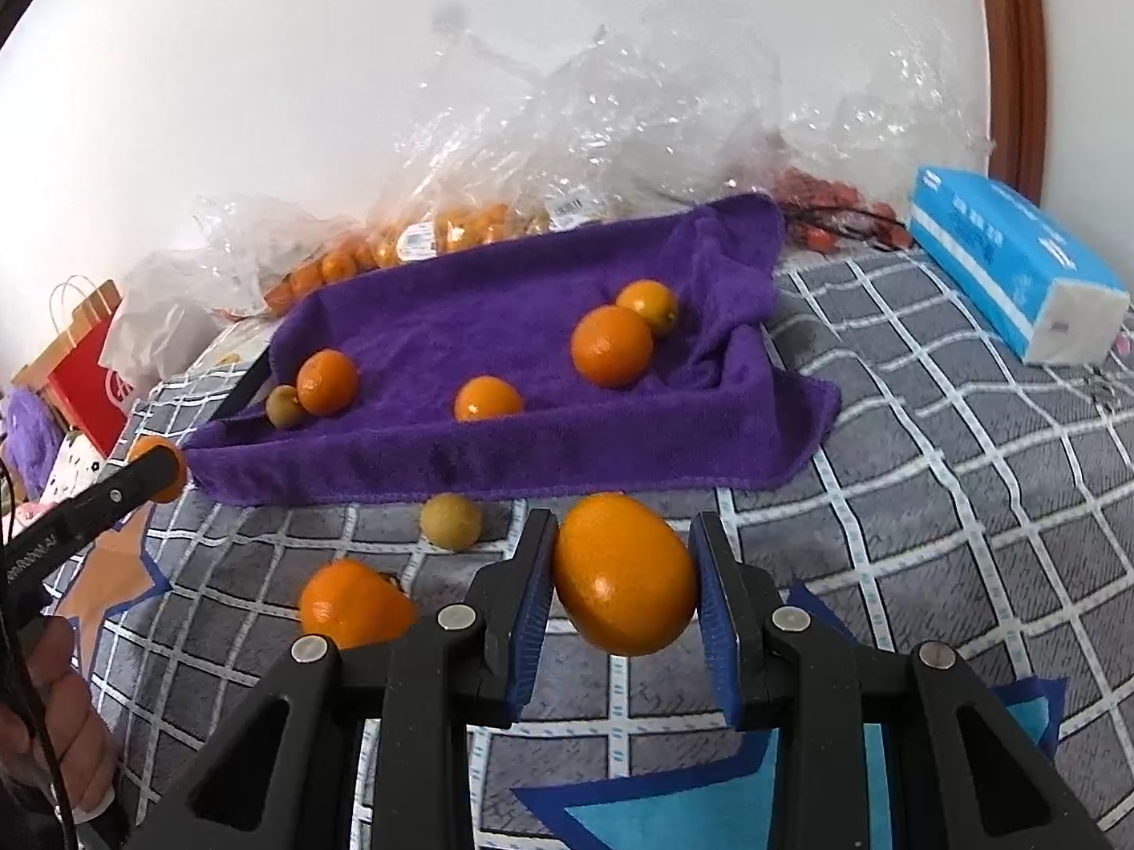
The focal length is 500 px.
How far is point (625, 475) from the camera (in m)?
0.193
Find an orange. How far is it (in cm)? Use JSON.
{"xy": [625, 580], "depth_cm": 9.5}
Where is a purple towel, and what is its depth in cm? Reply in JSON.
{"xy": [710, 416], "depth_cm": 18.0}
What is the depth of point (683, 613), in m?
0.098
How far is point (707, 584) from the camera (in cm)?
9.4
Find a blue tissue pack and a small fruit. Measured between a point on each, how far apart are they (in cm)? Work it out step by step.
Blue tissue pack: pixel (986, 224), depth ≈ 21.6 cm
Small fruit: pixel (612, 344), depth ≈ 23.0 cm
Difference across the image ≈ 22.6 cm
Depth difference = 23.0 - 21.6 = 1.4 cm
Straight-line distance = sqrt(difference across the image^2 + depth difference^2) = sqrt(22.6^2 + 1.4^2) = 22.6 cm
